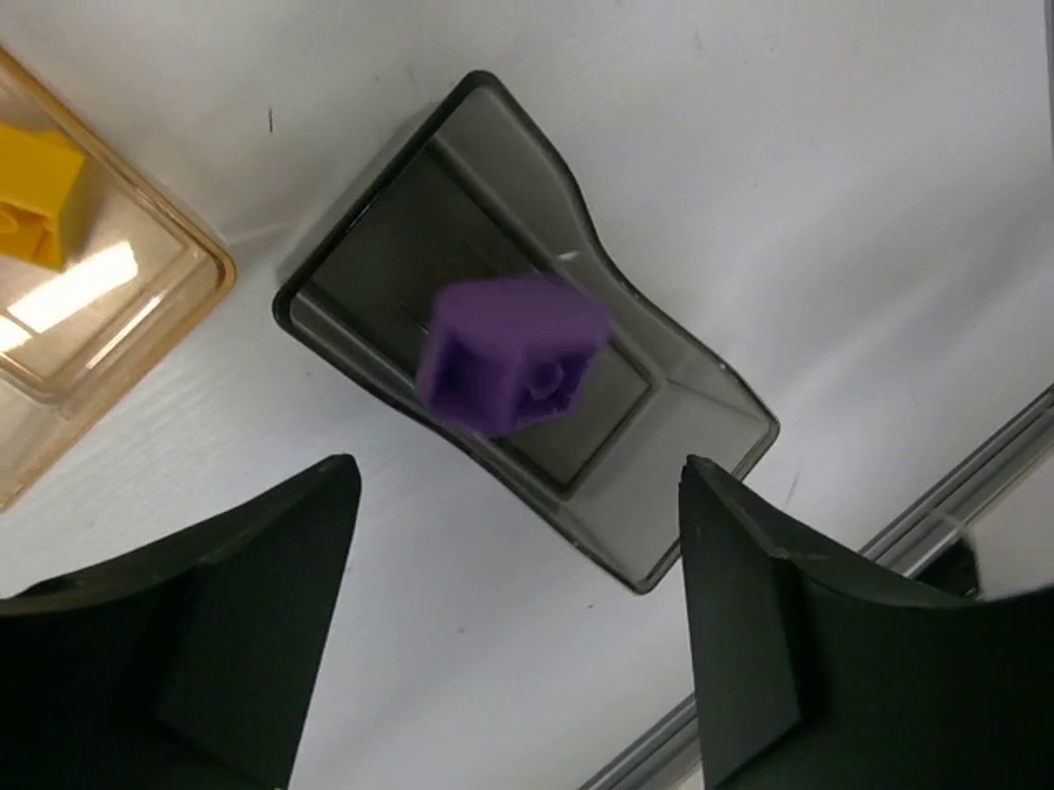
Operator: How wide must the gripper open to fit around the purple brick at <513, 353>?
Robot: 5.4 cm.
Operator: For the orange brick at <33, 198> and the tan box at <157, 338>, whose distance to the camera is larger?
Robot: The tan box.
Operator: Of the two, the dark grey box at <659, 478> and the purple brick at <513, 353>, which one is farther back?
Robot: The dark grey box.
